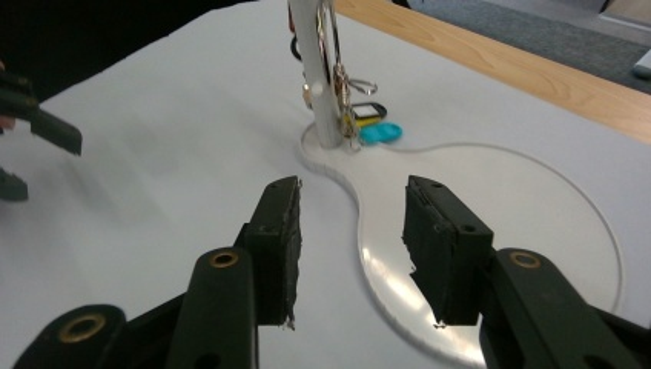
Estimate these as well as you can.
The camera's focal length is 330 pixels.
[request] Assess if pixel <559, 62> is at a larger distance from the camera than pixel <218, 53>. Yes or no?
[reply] yes
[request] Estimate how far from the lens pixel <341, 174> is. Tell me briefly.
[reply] The camera is 11.0 in from pixel <341, 174>.
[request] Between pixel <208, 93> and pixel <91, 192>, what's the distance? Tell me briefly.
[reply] About 6.4 in apart.
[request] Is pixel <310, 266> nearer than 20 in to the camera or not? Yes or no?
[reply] yes
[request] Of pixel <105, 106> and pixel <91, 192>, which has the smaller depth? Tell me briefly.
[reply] Pixel <91, 192> is closer.
